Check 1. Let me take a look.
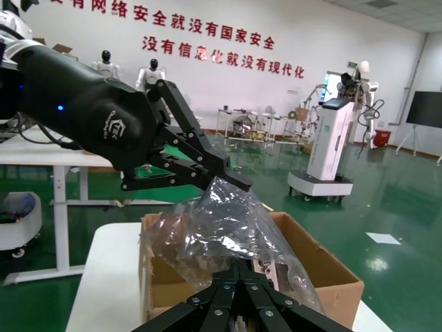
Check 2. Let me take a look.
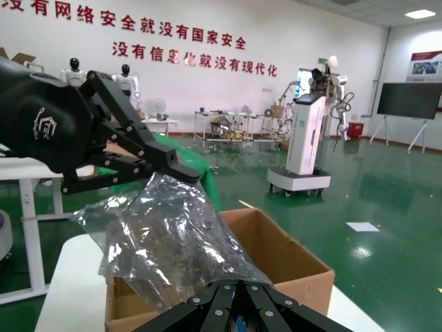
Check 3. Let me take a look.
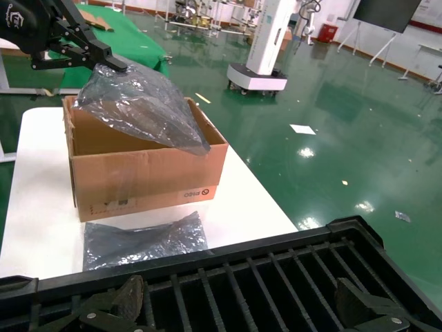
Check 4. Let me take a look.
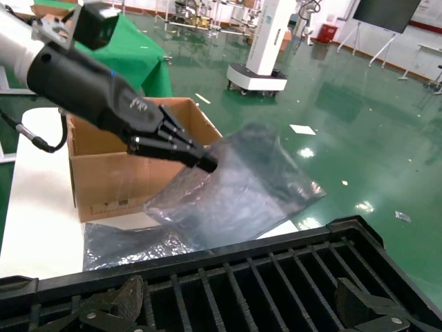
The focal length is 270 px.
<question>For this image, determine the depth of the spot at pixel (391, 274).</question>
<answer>About 0.43 m</answer>
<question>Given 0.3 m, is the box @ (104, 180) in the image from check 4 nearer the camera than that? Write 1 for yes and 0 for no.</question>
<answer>0</answer>
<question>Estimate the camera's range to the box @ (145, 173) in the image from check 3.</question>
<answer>About 0.54 m</answer>
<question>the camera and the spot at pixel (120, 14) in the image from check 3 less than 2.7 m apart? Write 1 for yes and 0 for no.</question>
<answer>1</answer>
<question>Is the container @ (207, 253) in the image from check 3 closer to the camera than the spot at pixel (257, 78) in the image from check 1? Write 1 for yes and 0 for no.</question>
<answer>1</answer>
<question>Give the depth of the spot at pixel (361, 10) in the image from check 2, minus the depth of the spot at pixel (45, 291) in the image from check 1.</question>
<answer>4.84 m</answer>
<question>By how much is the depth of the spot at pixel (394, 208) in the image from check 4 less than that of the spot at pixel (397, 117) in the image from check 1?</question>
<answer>5.12 m</answer>
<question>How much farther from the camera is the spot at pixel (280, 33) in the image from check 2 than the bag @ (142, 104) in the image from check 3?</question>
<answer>5.96 m</answer>
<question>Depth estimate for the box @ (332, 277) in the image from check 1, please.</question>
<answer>About 0.45 m</answer>
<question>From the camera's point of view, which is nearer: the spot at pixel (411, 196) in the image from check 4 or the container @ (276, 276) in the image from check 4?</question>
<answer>The container @ (276, 276) in the image from check 4</answer>
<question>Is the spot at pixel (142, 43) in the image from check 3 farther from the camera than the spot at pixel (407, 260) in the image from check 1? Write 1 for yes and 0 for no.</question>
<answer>0</answer>
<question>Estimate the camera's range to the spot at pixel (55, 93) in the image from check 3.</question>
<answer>About 2.34 m</answer>
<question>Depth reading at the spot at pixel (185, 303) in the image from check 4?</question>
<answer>About 0.37 m</answer>
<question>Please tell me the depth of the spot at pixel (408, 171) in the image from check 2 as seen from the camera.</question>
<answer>About 5.05 m</answer>
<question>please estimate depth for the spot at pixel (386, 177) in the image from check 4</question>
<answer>About 2.55 m</answer>
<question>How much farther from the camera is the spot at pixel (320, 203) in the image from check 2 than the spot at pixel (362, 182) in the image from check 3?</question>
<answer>0.81 m</answer>
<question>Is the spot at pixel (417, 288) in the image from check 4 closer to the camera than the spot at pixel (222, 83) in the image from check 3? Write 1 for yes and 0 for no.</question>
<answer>1</answer>
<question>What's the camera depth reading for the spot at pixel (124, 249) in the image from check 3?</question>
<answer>About 0.50 m</answer>
